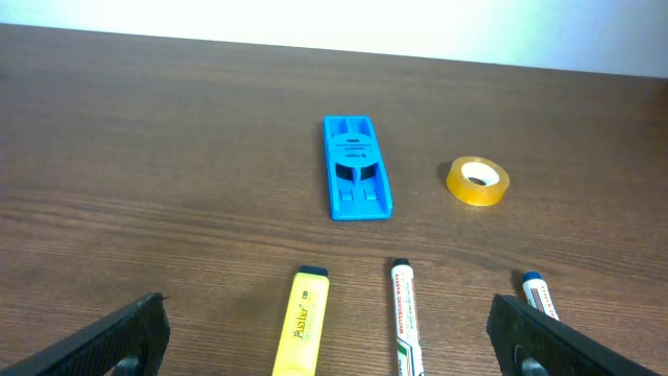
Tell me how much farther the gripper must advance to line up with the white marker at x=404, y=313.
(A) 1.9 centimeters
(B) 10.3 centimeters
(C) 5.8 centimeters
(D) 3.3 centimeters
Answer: B
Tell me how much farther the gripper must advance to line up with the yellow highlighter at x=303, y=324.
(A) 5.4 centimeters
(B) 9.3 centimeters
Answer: B
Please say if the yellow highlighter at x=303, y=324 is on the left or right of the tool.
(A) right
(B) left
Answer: B
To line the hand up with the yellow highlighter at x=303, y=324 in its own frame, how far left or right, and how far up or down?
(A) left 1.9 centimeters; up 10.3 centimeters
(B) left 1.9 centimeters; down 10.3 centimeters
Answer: B
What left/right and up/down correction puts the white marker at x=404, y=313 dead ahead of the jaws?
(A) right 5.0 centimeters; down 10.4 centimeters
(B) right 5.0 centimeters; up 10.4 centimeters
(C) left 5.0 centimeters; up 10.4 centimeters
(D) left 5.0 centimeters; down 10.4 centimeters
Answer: A
